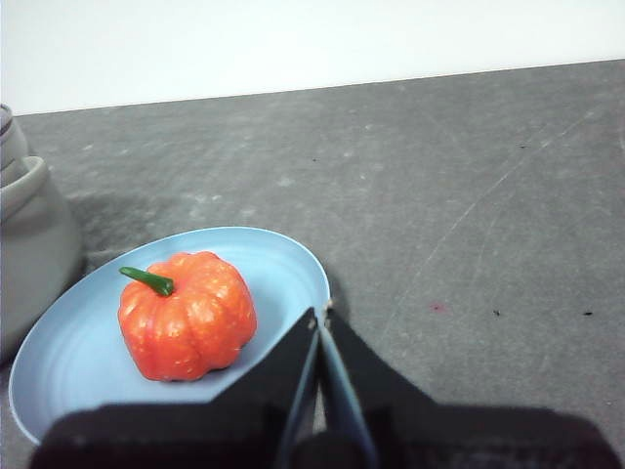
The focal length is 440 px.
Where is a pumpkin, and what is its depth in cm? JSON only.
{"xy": [187, 315], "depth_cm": 24.5}
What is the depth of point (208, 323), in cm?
24.3
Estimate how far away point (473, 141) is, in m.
0.492
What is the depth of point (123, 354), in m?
0.297
